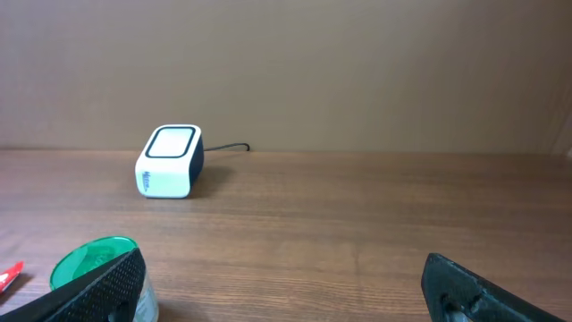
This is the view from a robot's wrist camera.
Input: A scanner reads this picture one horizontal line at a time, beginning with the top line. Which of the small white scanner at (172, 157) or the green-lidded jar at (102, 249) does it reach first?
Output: the small white scanner
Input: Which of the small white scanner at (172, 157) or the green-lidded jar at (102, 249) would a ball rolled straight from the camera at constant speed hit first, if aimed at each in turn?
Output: the green-lidded jar
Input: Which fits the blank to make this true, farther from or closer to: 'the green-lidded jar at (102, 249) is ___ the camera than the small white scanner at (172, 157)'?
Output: closer to
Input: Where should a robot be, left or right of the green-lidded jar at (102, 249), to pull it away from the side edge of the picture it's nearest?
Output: right
